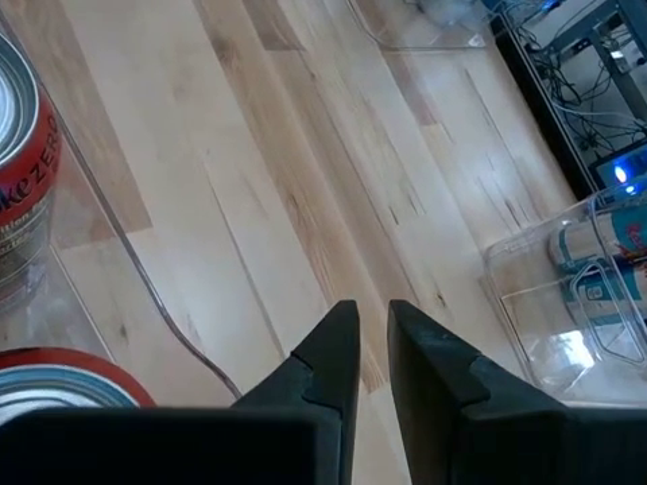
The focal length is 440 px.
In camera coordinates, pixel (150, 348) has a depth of 23 cm.
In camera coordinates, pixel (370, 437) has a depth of 27 cm.
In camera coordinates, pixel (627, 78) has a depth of 257 cm.
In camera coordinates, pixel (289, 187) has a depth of 31 cm.
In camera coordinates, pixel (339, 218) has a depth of 32 cm.
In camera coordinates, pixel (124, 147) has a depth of 25 cm.
